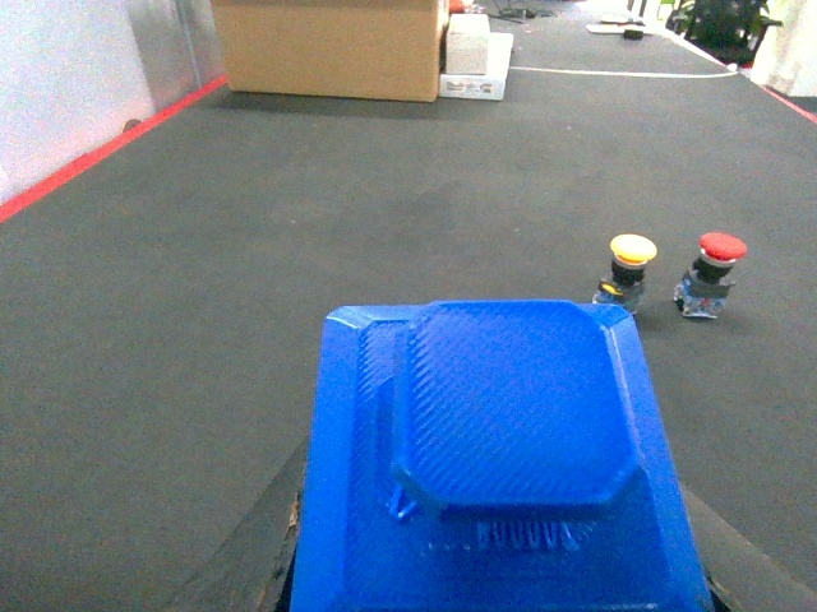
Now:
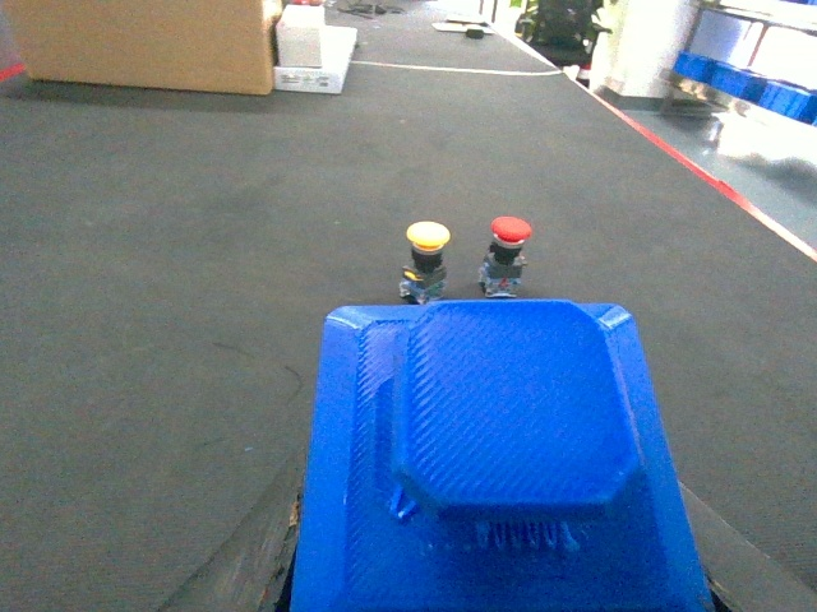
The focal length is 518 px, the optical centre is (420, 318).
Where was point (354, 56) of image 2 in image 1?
[511, 62]
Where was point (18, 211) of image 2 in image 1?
[234, 207]
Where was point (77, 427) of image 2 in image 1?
[305, 409]
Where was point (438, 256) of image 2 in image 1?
[641, 271]
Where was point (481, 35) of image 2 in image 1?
[641, 35]
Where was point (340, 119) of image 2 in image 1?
[505, 125]
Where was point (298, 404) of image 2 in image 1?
hidden
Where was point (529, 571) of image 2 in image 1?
on the gripper
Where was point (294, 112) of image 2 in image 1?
[460, 119]
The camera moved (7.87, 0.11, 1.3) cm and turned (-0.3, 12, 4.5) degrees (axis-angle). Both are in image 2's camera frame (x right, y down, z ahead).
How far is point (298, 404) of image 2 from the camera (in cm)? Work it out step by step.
Same point in image 1: hidden, so can't triangulate
Depth ≈ 40.1 cm
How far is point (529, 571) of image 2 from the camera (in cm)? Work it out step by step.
Same point in image 1: it moves with the camera, so can't triangulate
Depth ≈ 6.2 cm
